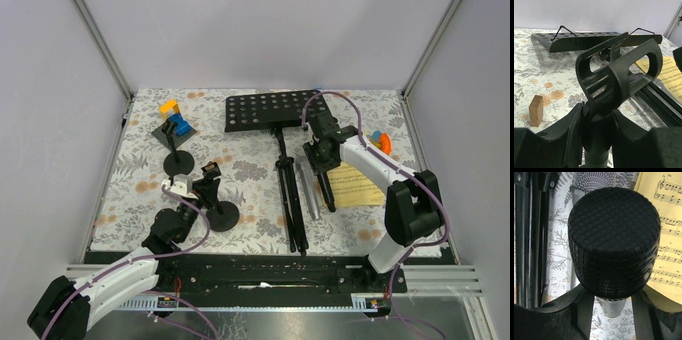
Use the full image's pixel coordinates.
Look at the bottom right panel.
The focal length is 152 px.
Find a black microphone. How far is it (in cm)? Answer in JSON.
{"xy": [614, 238], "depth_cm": 7.1}
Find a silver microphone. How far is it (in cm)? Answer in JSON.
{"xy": [593, 181], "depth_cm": 14.2}
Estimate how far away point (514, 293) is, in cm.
25.0
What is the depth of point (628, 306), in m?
0.279
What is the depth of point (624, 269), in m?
0.073
